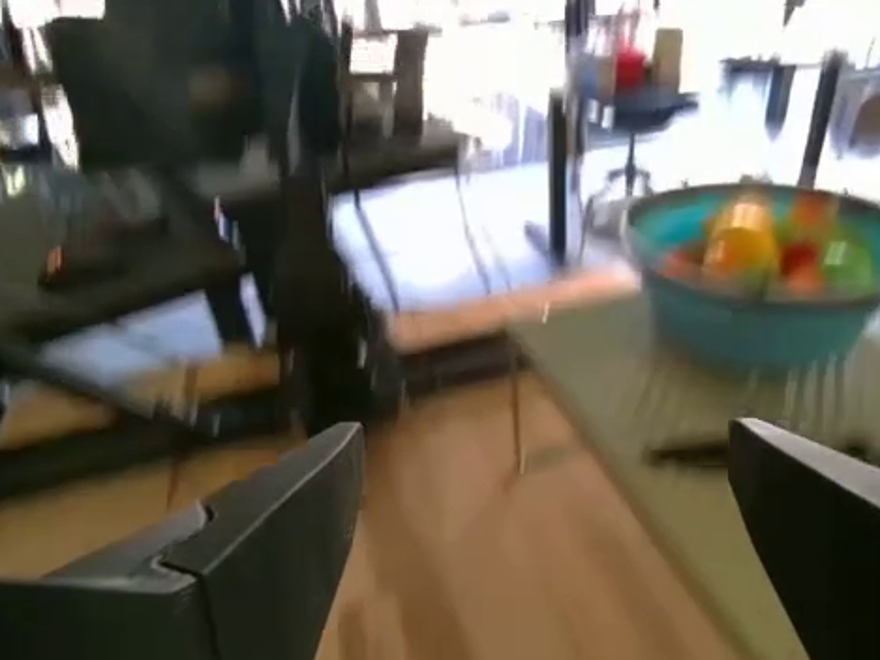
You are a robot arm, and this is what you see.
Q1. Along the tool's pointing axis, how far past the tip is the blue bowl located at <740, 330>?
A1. approximately 0.250 m

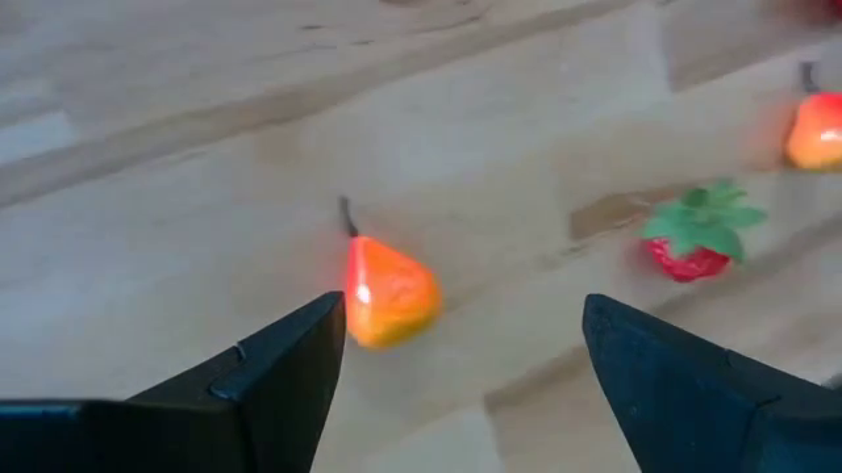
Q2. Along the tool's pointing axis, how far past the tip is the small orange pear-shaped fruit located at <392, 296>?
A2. approximately 0.019 m

